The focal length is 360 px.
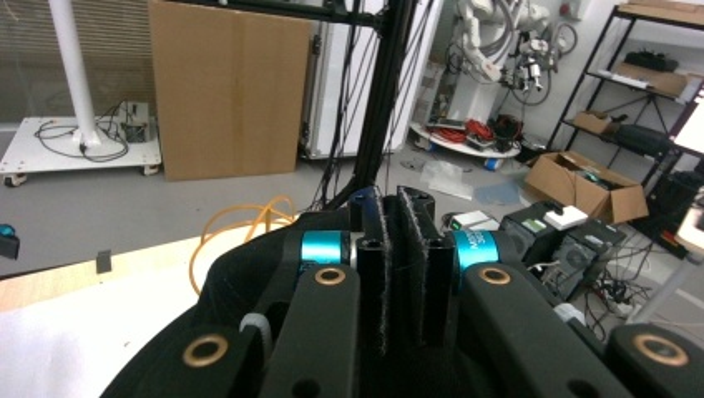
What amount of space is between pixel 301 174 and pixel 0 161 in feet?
4.892

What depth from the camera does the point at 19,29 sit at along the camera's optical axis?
1.911m

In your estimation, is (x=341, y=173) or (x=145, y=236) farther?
(x=341, y=173)

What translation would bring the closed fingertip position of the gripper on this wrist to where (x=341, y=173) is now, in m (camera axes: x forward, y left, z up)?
(2.317, 0.082, 0.176)

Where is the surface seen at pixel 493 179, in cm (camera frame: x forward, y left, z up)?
(274.7, -108.0, 14.2)

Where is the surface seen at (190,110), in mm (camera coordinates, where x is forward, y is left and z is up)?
(1814, 817, 446)

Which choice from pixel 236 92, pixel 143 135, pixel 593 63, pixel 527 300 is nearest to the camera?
pixel 527 300

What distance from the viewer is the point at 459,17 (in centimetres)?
253.5

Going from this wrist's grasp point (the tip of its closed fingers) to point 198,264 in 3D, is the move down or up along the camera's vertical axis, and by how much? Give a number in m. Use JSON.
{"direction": "down", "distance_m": 0.110}

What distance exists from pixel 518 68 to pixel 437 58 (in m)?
0.656

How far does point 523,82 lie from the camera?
2.722m

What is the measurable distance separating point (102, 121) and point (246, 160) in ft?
3.089

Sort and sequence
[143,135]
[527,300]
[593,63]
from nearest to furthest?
[527,300], [143,135], [593,63]

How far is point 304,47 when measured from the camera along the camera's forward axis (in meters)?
1.890

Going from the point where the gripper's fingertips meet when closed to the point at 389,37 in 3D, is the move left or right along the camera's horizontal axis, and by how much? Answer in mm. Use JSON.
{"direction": "right", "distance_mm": 125}

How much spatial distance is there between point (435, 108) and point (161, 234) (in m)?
2.365

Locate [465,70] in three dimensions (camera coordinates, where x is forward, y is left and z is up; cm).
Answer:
(285.0, -90.0, 101.6)

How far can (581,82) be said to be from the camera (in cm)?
272.2

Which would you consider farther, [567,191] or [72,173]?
[567,191]

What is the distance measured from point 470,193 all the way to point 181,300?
7.327 ft

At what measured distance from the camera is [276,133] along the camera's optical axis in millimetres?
2091

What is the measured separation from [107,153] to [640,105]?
353.5cm

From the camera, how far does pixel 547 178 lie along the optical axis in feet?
8.075

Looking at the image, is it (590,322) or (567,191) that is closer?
(590,322)

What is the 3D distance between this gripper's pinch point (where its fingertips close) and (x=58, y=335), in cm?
57.2

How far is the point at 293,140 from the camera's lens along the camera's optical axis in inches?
85.17

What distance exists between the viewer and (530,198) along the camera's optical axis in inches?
102.35
